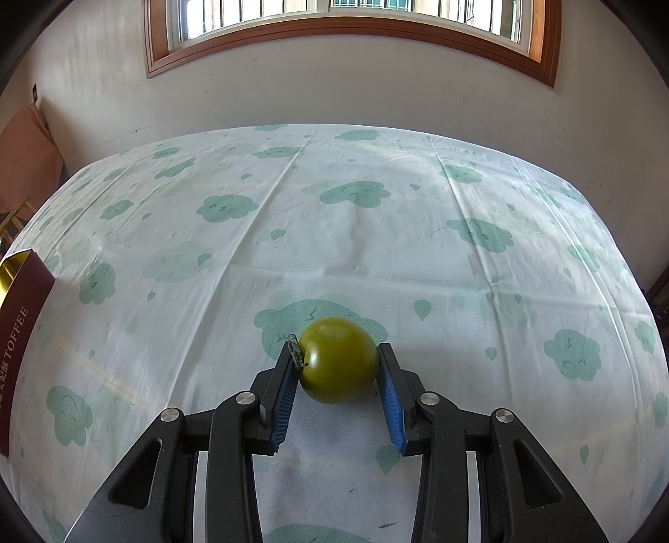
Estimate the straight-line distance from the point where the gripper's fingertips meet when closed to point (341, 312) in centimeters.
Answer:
2.6

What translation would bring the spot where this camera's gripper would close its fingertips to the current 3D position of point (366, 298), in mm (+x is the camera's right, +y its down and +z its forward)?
(18, -27, 22)

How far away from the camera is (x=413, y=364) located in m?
0.124

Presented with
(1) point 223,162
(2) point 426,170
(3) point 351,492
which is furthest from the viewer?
(1) point 223,162

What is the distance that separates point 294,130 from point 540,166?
0.860 metres

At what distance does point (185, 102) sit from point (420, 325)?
1154 millimetres

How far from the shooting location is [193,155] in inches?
12.57

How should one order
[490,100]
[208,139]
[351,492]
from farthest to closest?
[490,100] → [208,139] → [351,492]

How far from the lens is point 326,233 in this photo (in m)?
0.189

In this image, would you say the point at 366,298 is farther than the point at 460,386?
Yes

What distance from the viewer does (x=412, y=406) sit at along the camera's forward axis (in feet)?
0.233

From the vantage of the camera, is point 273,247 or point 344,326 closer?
point 344,326

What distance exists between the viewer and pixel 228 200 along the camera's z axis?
0.223 m

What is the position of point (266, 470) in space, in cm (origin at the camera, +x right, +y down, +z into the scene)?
(-3.0, 8.3, 9.0)

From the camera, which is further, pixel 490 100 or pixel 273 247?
pixel 490 100

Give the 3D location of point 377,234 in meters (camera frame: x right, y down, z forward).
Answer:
(0.032, -0.037, 0.189)

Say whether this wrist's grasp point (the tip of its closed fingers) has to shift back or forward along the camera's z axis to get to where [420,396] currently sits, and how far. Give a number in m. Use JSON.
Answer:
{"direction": "back", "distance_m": 0.053}

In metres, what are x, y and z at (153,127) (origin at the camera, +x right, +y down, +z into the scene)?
(-0.843, -0.724, 0.807)

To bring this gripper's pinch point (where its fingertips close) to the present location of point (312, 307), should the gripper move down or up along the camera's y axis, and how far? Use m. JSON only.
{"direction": "up", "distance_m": 0.023}

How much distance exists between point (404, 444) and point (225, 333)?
0.363 feet

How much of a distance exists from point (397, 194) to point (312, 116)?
699 mm

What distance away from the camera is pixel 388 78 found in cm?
58.4

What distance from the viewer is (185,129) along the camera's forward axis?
81.3 cm

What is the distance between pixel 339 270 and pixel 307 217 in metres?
0.063

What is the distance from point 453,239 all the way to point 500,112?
29.90 inches

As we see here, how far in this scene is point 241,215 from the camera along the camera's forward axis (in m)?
0.207

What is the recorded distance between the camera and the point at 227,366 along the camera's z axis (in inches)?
4.81
